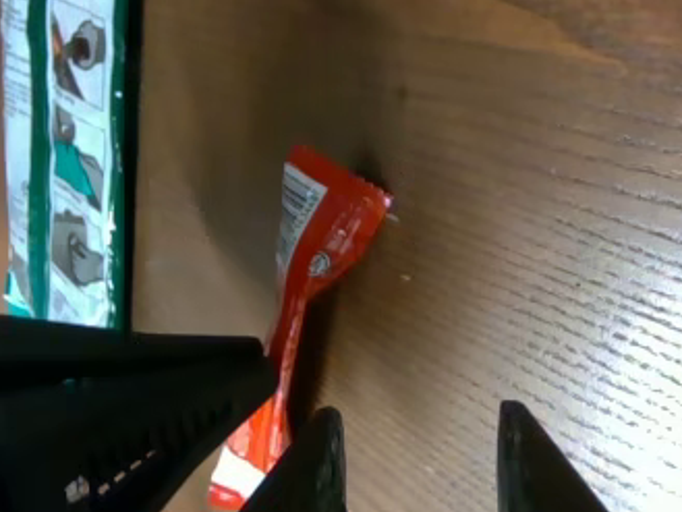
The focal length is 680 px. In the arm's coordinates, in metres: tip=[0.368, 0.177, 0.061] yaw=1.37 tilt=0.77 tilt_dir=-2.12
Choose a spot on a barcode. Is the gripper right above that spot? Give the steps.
Barcode: pixel (301, 189)
Going straight down, the gripper lands at: (632, 329)
Error right in the picture ≈ -0.099 m
Error up in the picture ≈ 0.022 m
Picture right, in the arm's axes = (cos(yaw), sin(yaw)) = (cos(1.37), sin(1.37)) = (0.199, 0.980)
Picture up, in the arm's axes = (-sin(yaw), cos(yaw)) = (-0.980, 0.199)
Move = error right · picture right + error up · picture up = -0.099 · (0.199, 0.980) + 0.022 · (-0.980, 0.199) = (-0.041, -0.093) m
Goal = tip + move = (0.368, 0.177) + (-0.041, -0.093) = (0.327, 0.084) m
Length of the move = √((-0.041)² + (-0.093)²) = 0.102 m
Lined up (within 0.02 m)? 0.102 ≥ 0.02, so no
